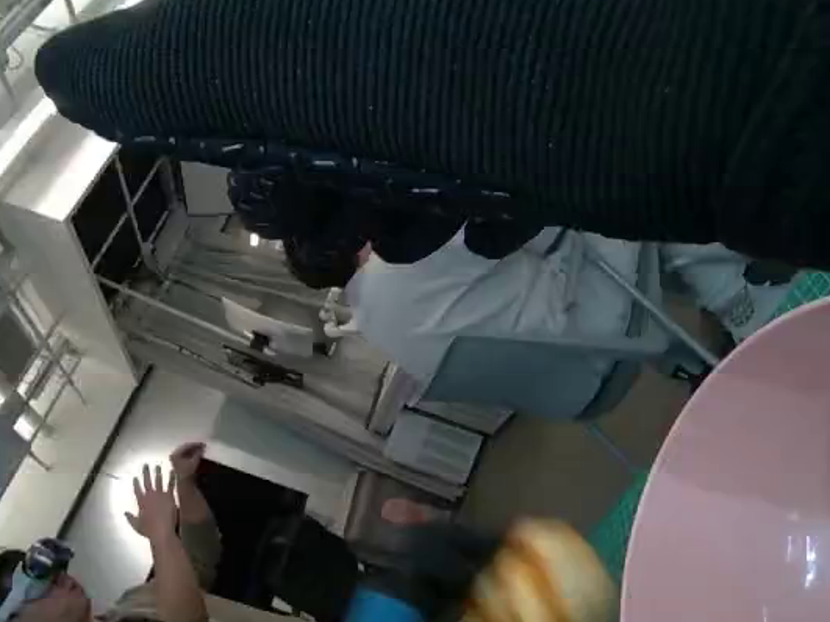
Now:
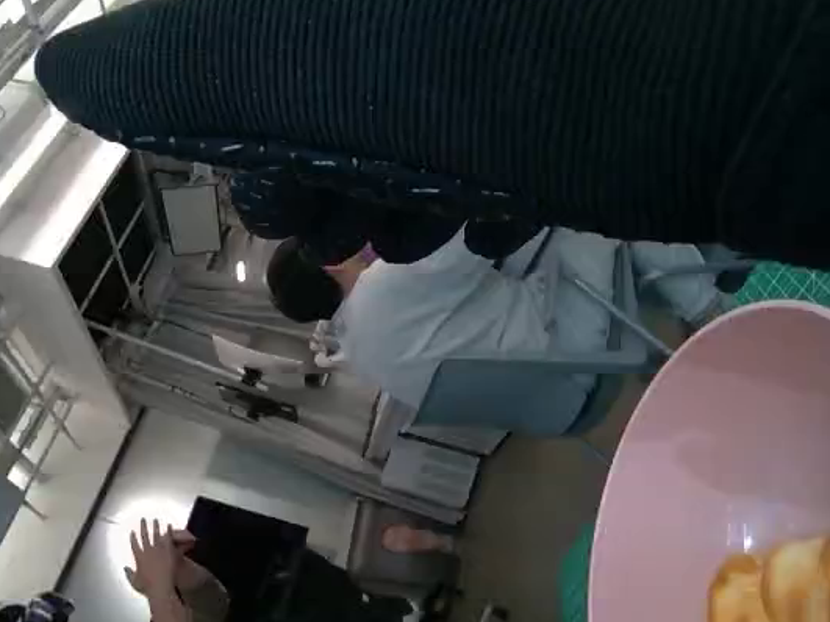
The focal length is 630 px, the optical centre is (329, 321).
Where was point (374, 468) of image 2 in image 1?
[377, 440]
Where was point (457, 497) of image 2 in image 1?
[457, 474]
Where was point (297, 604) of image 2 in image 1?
[294, 569]
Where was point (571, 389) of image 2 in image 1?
[586, 374]
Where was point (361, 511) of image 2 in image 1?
[362, 482]
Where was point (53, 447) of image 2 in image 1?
[60, 400]
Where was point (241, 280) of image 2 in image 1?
[254, 245]
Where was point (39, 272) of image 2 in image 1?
[52, 225]
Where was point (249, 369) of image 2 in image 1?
[257, 334]
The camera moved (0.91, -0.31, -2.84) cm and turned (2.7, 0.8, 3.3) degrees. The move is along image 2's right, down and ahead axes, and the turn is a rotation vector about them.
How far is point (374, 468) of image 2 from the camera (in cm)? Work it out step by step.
Match in image 1: (377, 440)
Lens distortion: small
Without the rotation = (377, 440) rotated by (-2.7, -0.8, -3.3) degrees = (376, 468)
Disparity in x = 376 - 374 = 2 px, too small to triangulate
Depth ≈ 420.2 cm
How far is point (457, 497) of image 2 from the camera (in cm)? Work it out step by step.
Match in image 1: (457, 474)
Lens distortion: small
Without the rotation = (457, 474) rotated by (-2.7, -0.8, -3.3) degrees = (459, 498)
Disparity in x = 459 - 457 = 2 px, too small to triangulate
Depth ≈ 392.5 cm
